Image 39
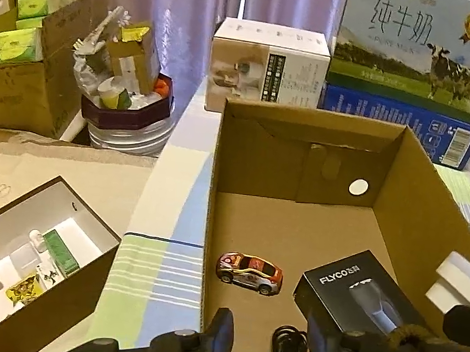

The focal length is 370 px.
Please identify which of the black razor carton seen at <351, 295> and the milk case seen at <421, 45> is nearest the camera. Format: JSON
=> {"estimate": "black razor carton"}
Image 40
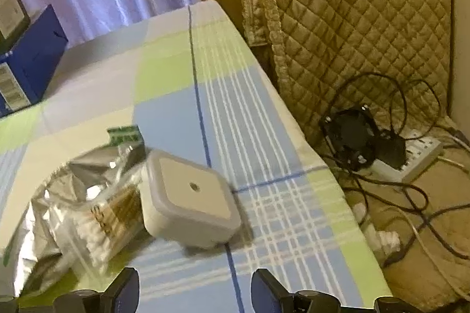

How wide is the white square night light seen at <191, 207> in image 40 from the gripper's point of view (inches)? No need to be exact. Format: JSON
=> {"estimate_in": 3}
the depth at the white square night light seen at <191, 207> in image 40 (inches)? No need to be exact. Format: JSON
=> {"estimate_in": 9}
